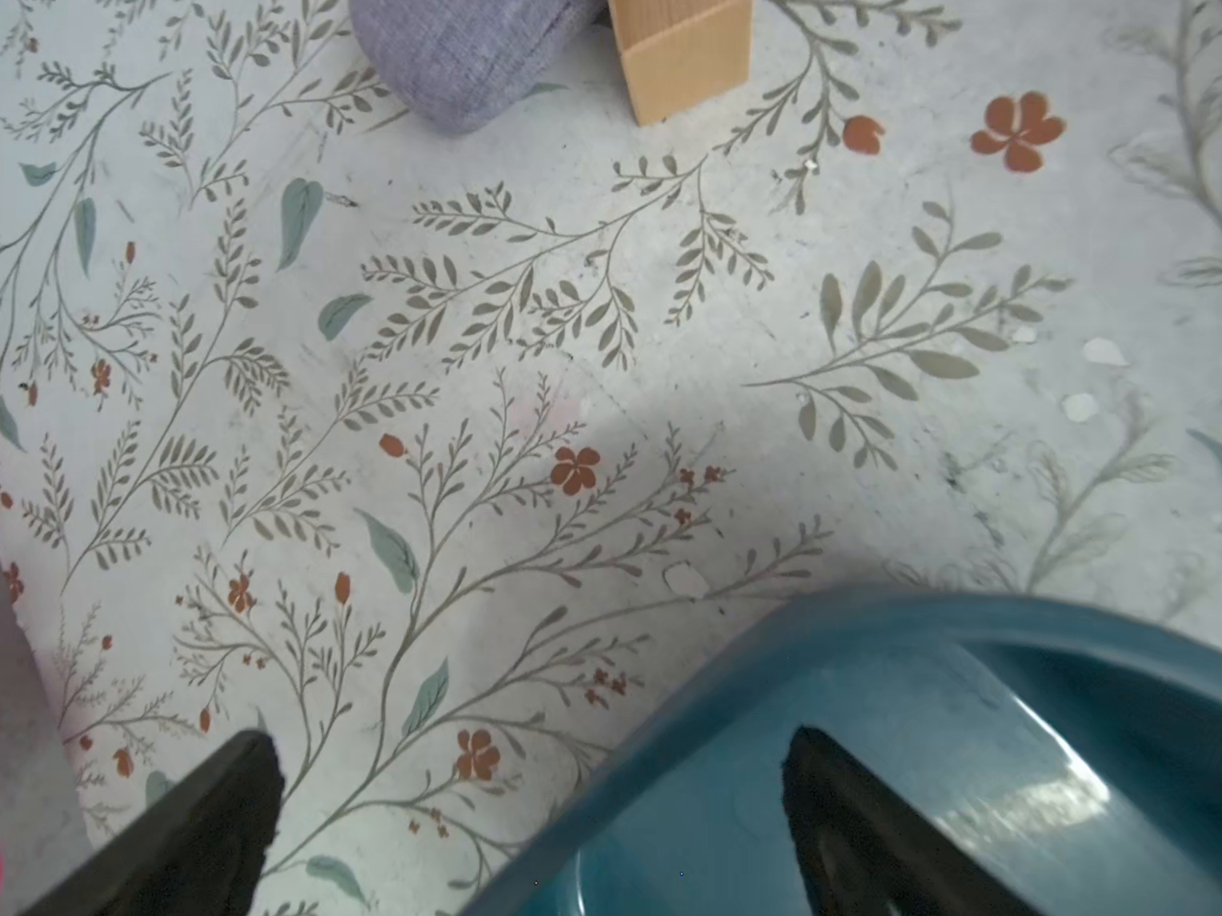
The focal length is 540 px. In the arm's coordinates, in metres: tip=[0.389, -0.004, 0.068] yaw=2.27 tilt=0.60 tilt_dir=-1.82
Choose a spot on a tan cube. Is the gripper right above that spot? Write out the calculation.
Tan cube: pixel (679, 19)
Spot straight below the gripper: (622, 645)
Error right in the image ~ 0.021 m
Error up in the image ~ 0.137 m
Image right, in the arm's axes = (cos(yaw), sin(yaw)) = (cos(2.27), sin(2.27)) = (-0.644, 0.765)
Image up, in the arm's axes = (-sin(yaw), cos(yaw)) = (-0.765, -0.644)
Move = error right * image right + error up * image up = 0.021 * (-0.644, 0.765) + 0.137 * (-0.765, -0.644) = (-0.118, -0.072) m
Goal = tip + move = (0.389, -0.004) + (-0.118, -0.072) = (0.271, -0.076) m
Length of the move = sqrt((-0.118)**2 + (-0.072)**2) = 0.138 m
Lined up (within 0.02 m)? 0.138 >= 0.02, so no
